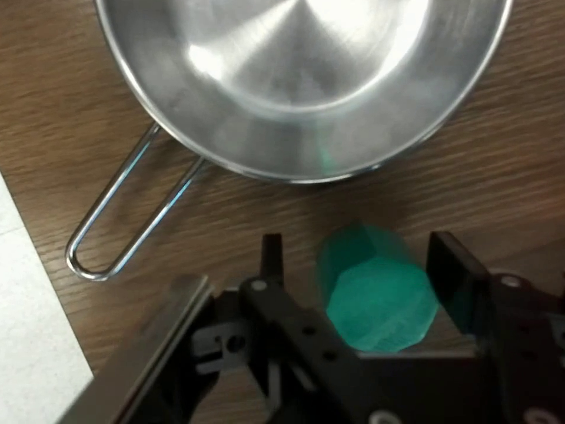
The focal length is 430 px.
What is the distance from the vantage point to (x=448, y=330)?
19.1 cm

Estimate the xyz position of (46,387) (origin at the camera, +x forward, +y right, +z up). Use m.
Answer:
(1.039, -0.566, -0.422)

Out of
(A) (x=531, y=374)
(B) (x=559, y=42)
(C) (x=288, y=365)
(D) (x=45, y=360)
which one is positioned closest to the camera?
(A) (x=531, y=374)

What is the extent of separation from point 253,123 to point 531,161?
112 mm

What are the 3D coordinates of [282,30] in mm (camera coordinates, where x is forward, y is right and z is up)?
(164, 0, 69)

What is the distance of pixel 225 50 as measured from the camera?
16.7cm

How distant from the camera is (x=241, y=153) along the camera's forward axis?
159 millimetres

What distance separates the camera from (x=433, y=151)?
174 millimetres

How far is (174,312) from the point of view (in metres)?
0.108

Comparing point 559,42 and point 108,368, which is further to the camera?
point 559,42

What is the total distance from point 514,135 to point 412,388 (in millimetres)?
127

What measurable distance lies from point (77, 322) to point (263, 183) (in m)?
0.110

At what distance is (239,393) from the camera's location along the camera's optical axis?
0.205 metres

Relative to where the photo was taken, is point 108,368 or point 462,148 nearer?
point 108,368

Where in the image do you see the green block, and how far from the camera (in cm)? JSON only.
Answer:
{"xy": [381, 300], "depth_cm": 13.9}

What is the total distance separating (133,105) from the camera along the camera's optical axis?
17.5 cm

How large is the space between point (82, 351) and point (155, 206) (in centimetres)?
8.2

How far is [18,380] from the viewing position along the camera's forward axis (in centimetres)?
103.8

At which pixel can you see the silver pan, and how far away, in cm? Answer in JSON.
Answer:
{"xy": [308, 118], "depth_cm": 17.0}
